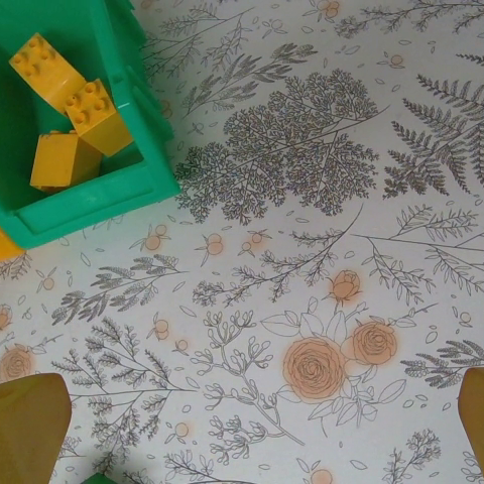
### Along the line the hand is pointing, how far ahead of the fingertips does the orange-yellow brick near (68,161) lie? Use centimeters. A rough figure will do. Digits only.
20

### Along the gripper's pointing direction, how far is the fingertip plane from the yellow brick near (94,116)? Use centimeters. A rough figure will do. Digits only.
21

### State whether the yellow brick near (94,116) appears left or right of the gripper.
left

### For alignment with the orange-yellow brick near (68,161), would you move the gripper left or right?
left

